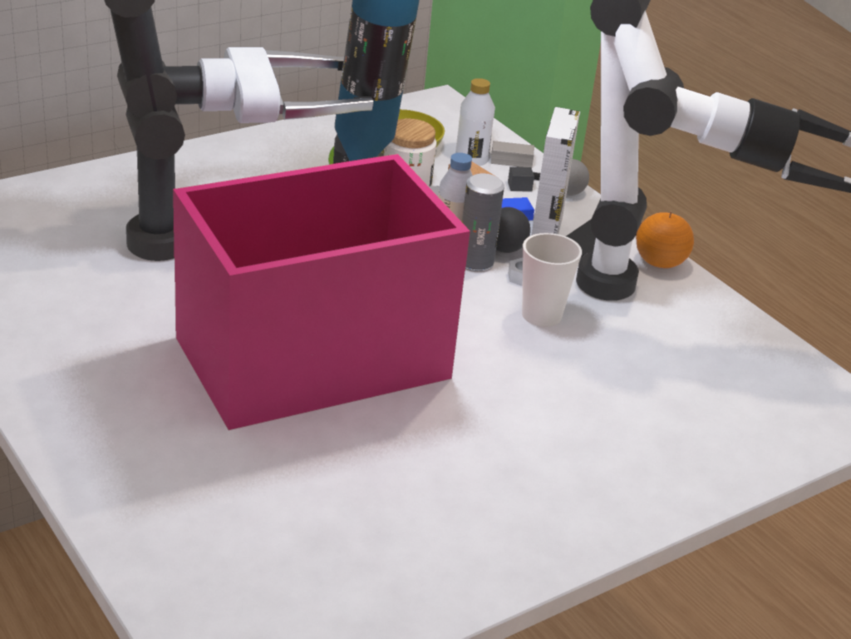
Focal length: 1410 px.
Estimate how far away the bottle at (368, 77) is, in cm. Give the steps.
Actual size ~ 8.6 cm
Opposite edges: (342, 73), (404, 84)
Size in the image = sqrt((404 - 342)**2 + (84 - 73)**2) = 63 px
Distance from the camera = focal length * actual size / size in the image = 1410 * 8.6 / 63 = 192.5 cm
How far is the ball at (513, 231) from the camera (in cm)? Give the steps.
Actual size ~ 6.3 cm
Opposite edges: (511, 252), (517, 209)
Size in the image = sqrt((517 - 511)**2 + (252 - 209)**2) = 43 px
Distance from the camera = focal length * actual size / size in the image = 1410 * 6.3 / 43 = 206.6 cm
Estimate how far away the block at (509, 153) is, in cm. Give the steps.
Actual size ~ 6.6 cm
Opposite edges: (492, 152), (532, 156)
Size in the image = sqrt((532 - 492)**2 + (156 - 152)**2) = 40 px
Distance from the camera = focal length * actual size / size in the image = 1410 * 6.6 / 40 = 232.7 cm
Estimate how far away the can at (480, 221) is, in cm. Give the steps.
Actual size ~ 14.0 cm
Opposite edges: (474, 271), (486, 174)
Size in the image = sqrt((486 - 474)**2 + (271 - 174)**2) = 98 px
Distance from the camera = focal length * actual size / size in the image = 1410 * 14.0 / 98 = 201.4 cm
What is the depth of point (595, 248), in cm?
197.1
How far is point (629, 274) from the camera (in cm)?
197.7
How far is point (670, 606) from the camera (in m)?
2.578
